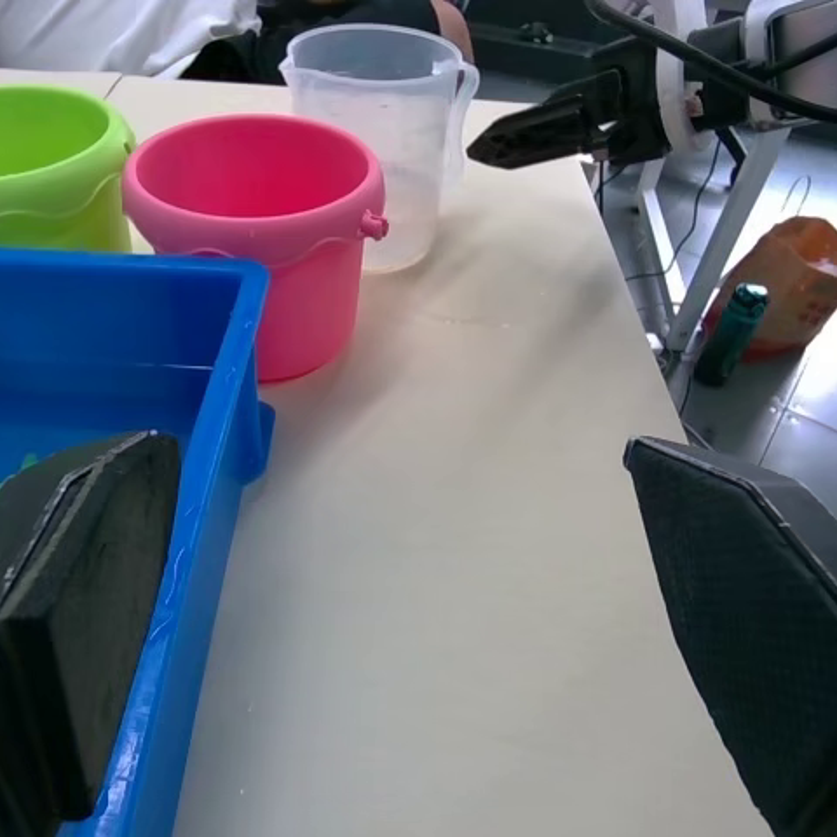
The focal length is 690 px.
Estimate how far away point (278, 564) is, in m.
0.260
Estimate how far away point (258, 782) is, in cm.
20.3
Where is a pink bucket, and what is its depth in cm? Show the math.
Pixel: (279, 192)
Endpoints: (197, 121), (355, 314)
Span in the image = sqrt((355 - 197)^2 + (314 - 121)^2) = 249 px
Actual span ≈ 12.2 cm
Distance = focal length * actual span / span in the image = 690 * 12.2 / 249 = 33.8 cm
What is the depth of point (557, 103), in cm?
37.5
